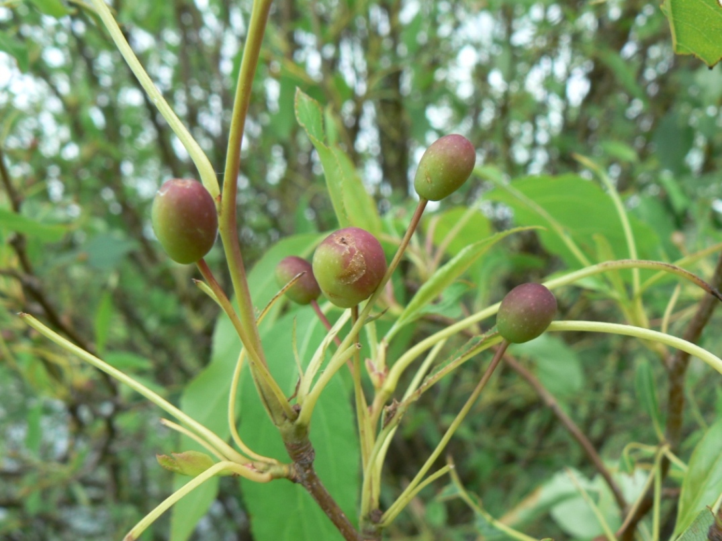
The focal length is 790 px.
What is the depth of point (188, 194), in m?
0.105
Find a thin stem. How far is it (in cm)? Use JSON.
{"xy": [367, 307], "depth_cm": 11.6}
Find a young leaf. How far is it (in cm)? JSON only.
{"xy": [338, 171], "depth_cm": 13.2}
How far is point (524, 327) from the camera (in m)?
0.119
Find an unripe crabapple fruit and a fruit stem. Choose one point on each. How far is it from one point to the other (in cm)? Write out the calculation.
Unripe crabapple fruit: pixel (184, 220), depth ≈ 10.6 cm
Fruit stem: pixel (135, 386), depth ≈ 12.1 cm
Offset in the image plane ≈ 2.7 cm
Depth offset = 12.1 - 10.6 = 1.5 cm
Distance = √(offset in the image plane² + depth offset²) = √(2.7² + 1.5²) = 3.1 cm
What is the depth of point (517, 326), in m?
0.119
